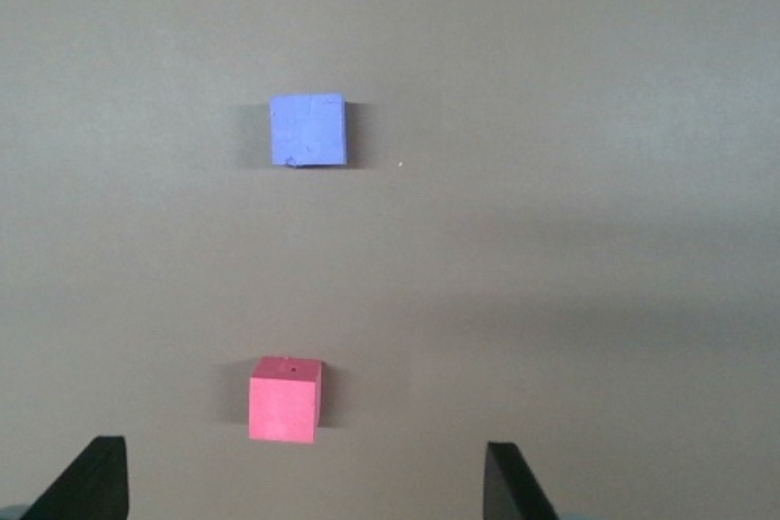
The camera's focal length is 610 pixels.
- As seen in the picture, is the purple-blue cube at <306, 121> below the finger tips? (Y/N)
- N
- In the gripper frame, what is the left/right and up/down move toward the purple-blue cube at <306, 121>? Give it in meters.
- left by 0.023 m, up by 0.137 m
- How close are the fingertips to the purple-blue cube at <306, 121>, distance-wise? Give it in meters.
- 0.389 m
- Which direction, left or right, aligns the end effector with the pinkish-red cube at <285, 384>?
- left
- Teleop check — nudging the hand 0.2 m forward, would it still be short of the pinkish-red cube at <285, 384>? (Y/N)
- Y
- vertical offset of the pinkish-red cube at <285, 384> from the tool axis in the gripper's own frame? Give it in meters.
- down by 0.096 m
